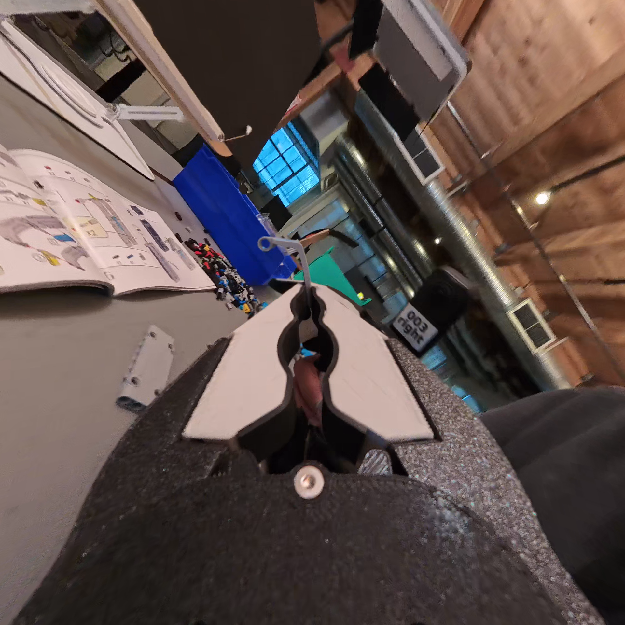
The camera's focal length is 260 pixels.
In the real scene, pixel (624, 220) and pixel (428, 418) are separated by 3850 mm, point to point.
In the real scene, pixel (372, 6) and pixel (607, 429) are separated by 953 mm, point to point.
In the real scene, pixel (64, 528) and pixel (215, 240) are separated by 515 mm, point to point.
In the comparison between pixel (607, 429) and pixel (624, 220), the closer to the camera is pixel (607, 429).
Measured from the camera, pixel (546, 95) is 2364 mm away.
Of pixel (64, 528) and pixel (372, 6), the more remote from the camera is pixel (372, 6).
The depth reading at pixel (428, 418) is 68 mm.
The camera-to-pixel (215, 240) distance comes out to 547 mm.
